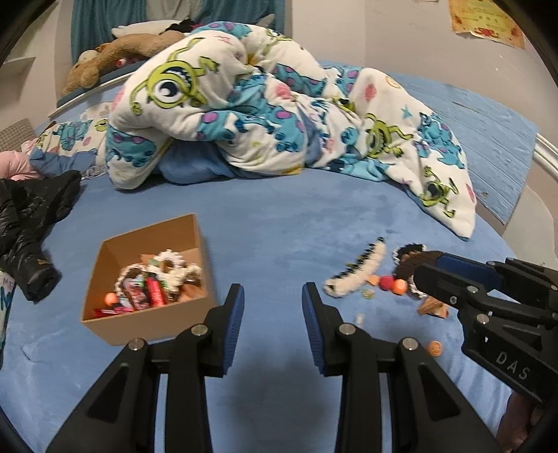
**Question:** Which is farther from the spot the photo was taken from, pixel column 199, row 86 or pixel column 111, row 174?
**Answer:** Pixel column 111, row 174.

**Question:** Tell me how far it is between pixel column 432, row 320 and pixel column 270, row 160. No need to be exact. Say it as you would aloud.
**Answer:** Twenty-one inches.

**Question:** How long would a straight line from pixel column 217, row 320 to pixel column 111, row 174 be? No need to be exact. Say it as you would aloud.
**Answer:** Twenty-eight inches.

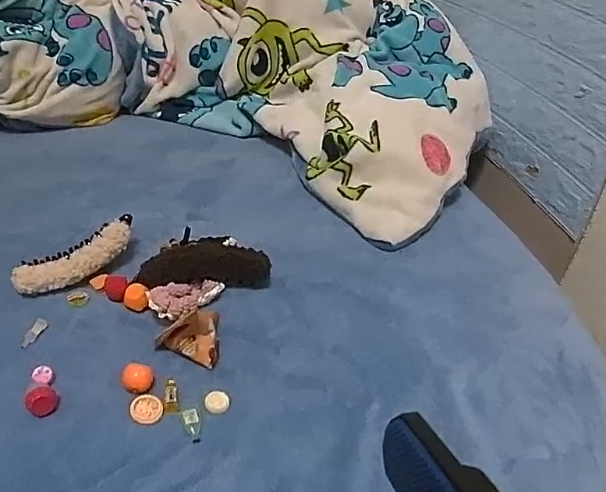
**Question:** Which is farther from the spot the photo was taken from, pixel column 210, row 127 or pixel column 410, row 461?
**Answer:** Pixel column 210, row 127.

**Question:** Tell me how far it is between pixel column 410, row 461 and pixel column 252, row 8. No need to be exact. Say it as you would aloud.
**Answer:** Thirty-one inches.

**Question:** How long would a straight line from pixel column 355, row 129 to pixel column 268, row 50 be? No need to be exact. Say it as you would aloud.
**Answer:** Eleven inches.

